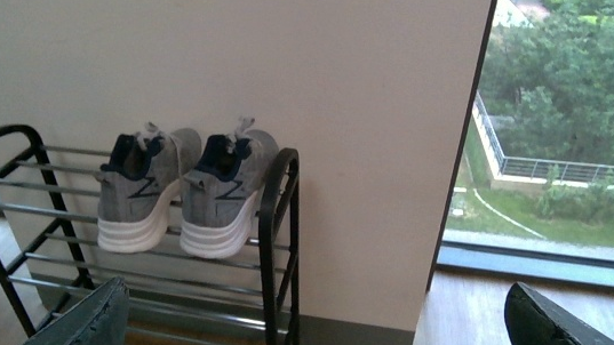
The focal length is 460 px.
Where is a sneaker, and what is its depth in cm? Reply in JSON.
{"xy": [146, 166], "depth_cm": 54.1}
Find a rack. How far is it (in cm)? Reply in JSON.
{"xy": [213, 339], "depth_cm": 100.4}
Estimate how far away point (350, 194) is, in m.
0.67
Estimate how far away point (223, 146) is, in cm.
53.0
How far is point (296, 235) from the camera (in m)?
0.70
